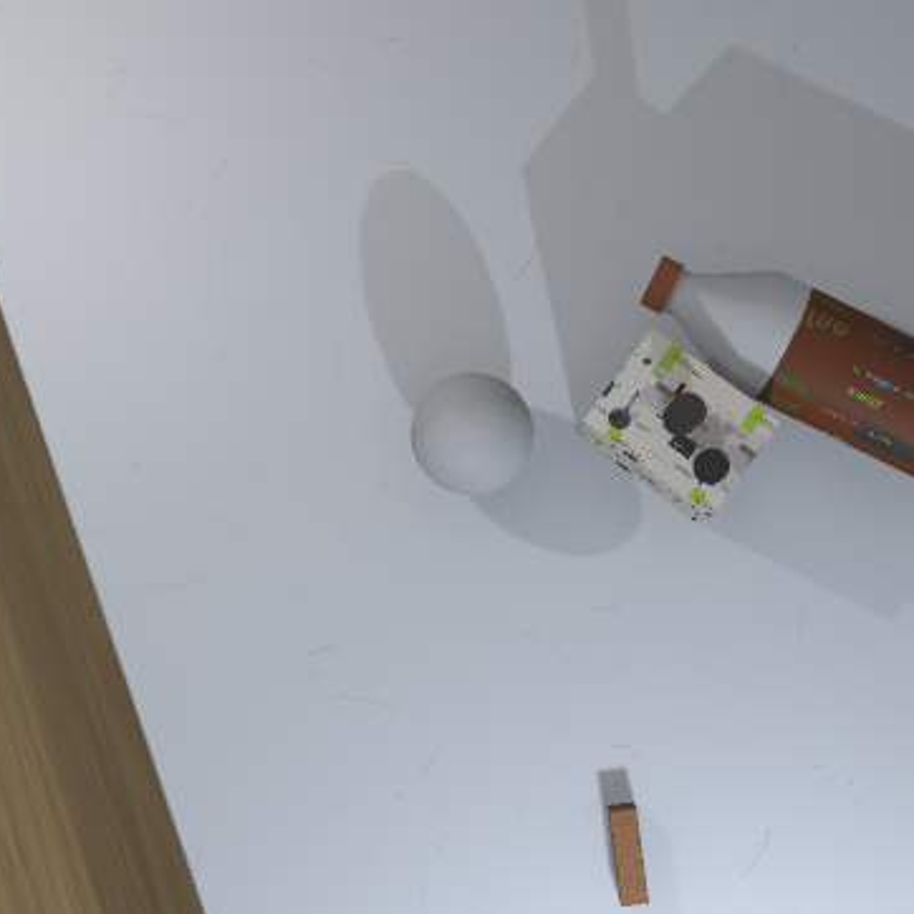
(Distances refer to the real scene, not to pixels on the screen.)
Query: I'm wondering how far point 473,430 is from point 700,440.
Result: 11.7cm
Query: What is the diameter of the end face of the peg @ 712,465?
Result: 1.8cm
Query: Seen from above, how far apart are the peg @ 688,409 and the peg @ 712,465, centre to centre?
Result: 2.9cm
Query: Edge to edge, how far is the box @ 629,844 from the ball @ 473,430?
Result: 18.4cm
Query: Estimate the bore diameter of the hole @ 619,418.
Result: 1.2cm
